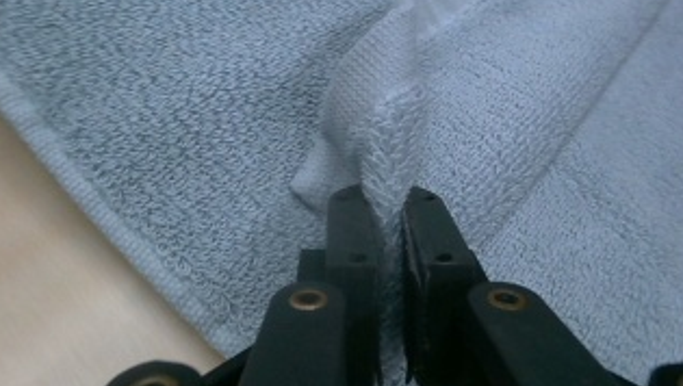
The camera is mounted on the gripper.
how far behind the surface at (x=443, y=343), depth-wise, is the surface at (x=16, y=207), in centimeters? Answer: roughly 2.9 centimetres
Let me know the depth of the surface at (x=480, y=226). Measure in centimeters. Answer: roughly 12.6 centimetres
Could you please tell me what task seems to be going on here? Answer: The gripper seems to be grasping a towel, perhaps to move or fold it.
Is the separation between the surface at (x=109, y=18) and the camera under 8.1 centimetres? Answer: no
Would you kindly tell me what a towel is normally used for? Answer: It is normally used for drying or wiping things.
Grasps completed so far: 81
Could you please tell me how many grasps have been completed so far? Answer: 81 grasps
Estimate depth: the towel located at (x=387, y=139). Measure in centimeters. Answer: roughly 10.1 centimetres
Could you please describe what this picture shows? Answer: A black gripper is pinching a fold of a light blue-grey terry towel that lies on a pale, light-brown surface.
